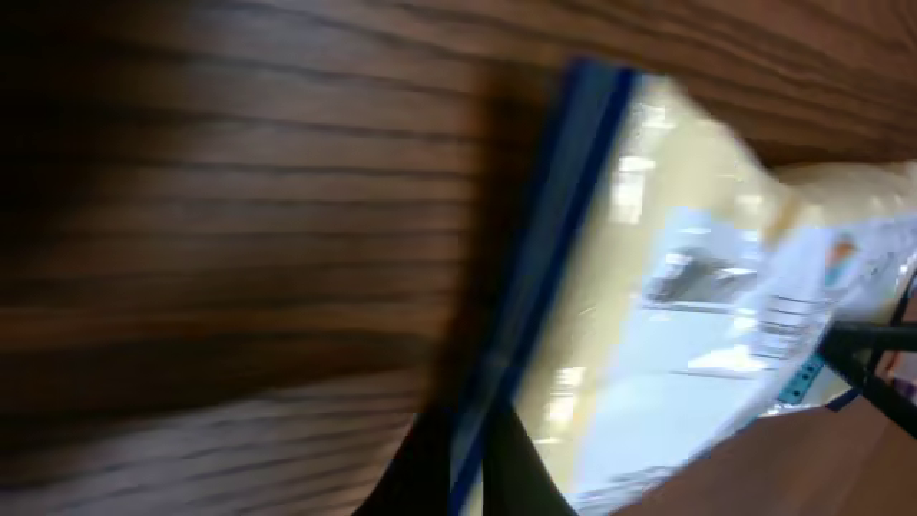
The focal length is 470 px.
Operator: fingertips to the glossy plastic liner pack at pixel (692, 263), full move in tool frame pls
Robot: right by 5.9 centimetres, up by 2.0 centimetres, forward by 3.4 centimetres
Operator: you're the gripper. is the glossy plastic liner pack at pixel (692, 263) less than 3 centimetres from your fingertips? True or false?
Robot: false
